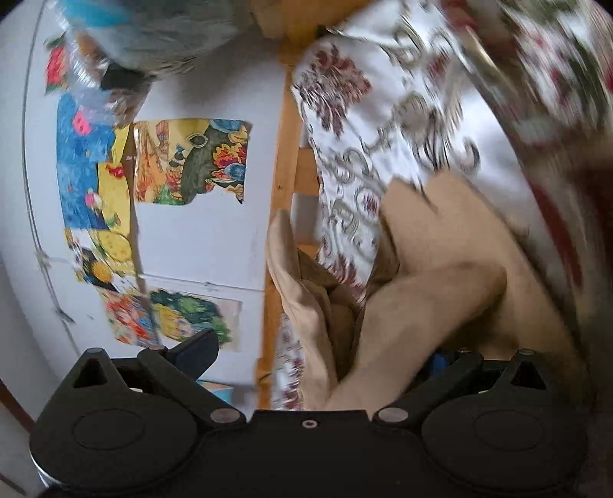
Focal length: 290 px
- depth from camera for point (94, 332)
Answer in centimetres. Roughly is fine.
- Roughly 107 centimetres.
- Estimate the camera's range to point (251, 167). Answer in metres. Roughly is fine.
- Roughly 0.75 metres.
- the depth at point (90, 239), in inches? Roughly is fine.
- Roughly 33 inches.
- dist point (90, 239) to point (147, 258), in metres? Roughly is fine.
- Roughly 0.26 metres.
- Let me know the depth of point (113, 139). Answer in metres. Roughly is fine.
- Roughly 0.67 metres.
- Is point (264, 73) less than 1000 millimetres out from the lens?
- Yes.
